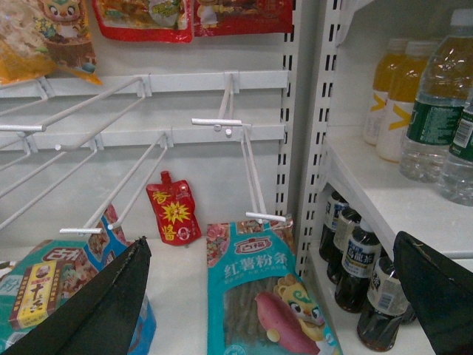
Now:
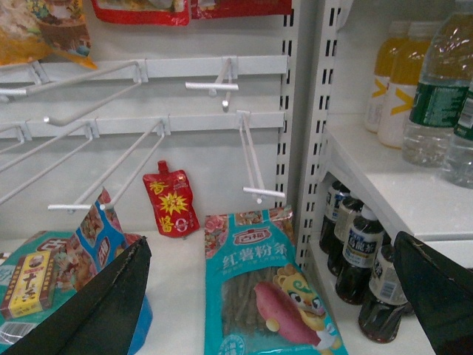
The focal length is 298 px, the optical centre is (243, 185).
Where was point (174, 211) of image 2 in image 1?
[177, 220]
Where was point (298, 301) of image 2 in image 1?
[298, 311]
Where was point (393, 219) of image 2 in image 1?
[389, 234]
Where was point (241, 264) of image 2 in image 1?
[242, 273]
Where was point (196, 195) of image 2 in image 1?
[198, 204]
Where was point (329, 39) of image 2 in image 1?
[328, 54]
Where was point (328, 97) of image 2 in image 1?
[328, 109]
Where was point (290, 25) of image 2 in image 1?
[291, 40]
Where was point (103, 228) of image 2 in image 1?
[109, 243]
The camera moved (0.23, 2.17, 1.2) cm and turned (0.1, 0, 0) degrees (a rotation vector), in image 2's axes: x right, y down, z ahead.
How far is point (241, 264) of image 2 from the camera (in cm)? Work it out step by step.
Match in image 1: (242, 273)
Lens distortion: small
Corrected for the turn = (242, 273) rotated by (-0.1, 0, 0) degrees = (242, 274)
Parallax in y = 274 − 264 = 10 px
Pixels from centre = 274 − 185 = 89 px
Depth = (focal length × move down − pixels from centre × move ahead) ÷ parallax = (298 × 2.17 − 89 × 1.2) ÷ 10 = (646.66 − 106.8) ÷ 10 = 539.86 ÷ 10 = 54.0 cm
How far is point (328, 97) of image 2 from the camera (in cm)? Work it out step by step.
Match in image 1: (328, 109)
Lens distortion: small
Corrected for the turn = (328, 109) rotated by (-0.1, 0, 0) degrees = (328, 110)
Parallax in y = 110 − 97 = 13 px
Pixels from centre = 110 − 185 = -75 px
Depth = (focal length × move down − pixels from centre × move ahead) ÷ parallax = (298 × 2.17 − (-75) × 1.2) ÷ 13 = (646.66 − (-90)) ÷ 13 = 736.66 ÷ 13 = 56.7 cm
